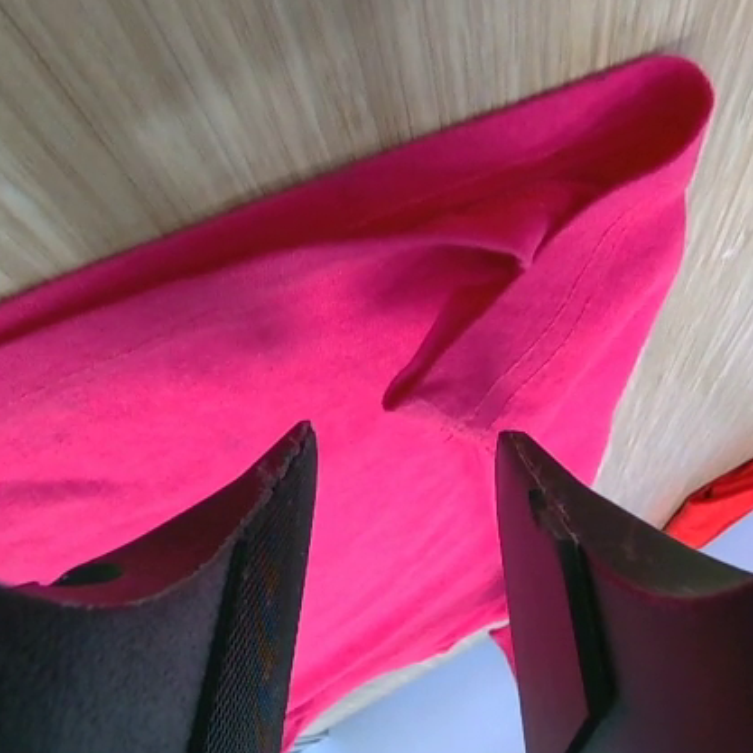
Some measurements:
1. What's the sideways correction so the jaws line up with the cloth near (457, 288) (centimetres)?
Something like 1.1 centimetres right.
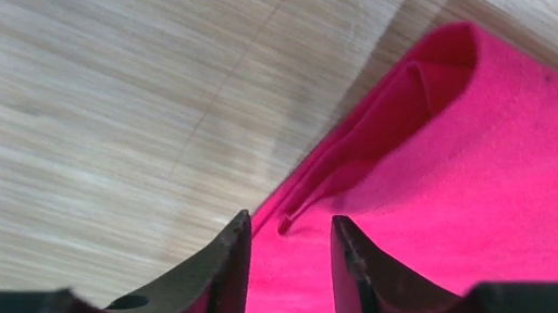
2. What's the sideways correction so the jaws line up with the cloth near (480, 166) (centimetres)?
Something like 6.2 centimetres right.
